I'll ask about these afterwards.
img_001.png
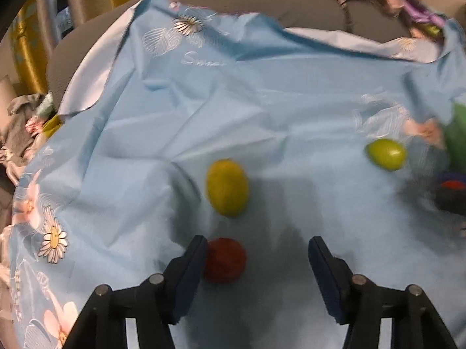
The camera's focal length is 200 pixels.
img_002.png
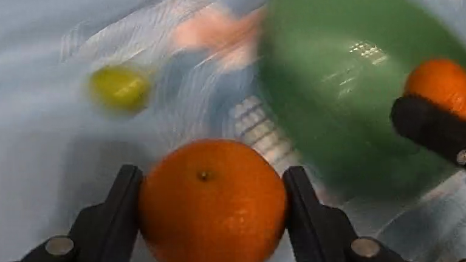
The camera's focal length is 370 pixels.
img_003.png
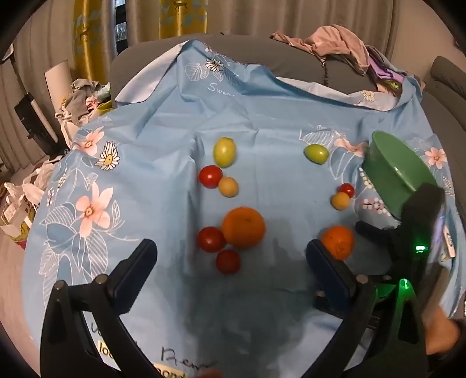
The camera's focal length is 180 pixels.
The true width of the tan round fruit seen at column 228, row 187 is 2.7 cm.
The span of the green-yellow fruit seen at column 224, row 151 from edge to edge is 3.6 cm.
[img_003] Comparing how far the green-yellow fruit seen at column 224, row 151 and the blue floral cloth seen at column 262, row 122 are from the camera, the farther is the blue floral cloth.
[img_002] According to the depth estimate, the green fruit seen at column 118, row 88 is 24.5 cm from the camera.
